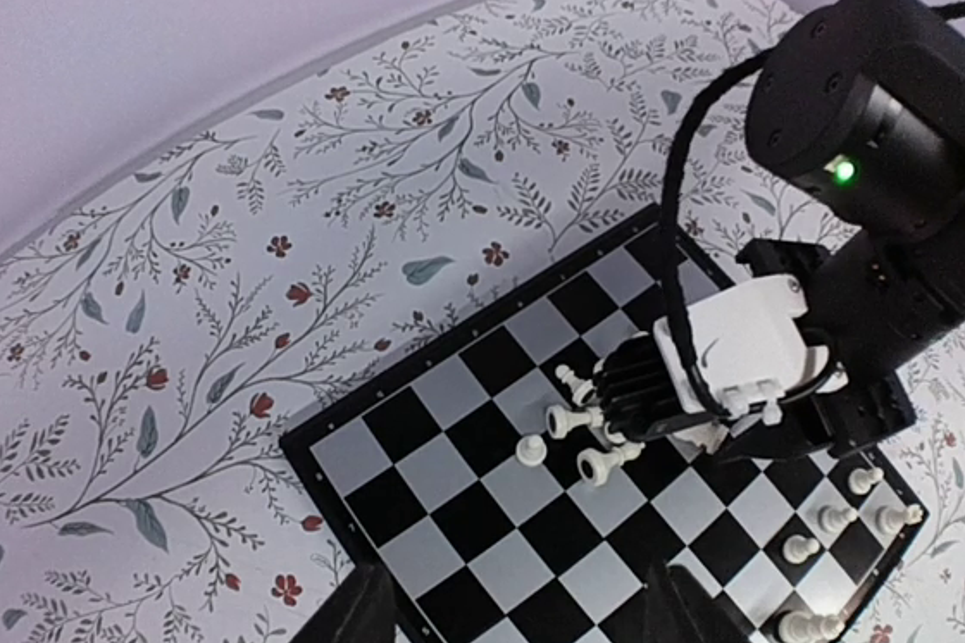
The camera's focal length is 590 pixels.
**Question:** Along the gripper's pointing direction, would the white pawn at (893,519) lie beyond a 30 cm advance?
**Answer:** no

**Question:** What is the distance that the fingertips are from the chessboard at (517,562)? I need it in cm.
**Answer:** about 19.6 cm

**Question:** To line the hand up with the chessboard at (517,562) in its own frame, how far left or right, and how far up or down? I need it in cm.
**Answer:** 0.1 cm to the left, 15.0 cm down

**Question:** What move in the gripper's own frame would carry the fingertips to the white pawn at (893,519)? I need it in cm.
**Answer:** 22.6 cm to the right, 16.1 cm down, 14.2 cm forward

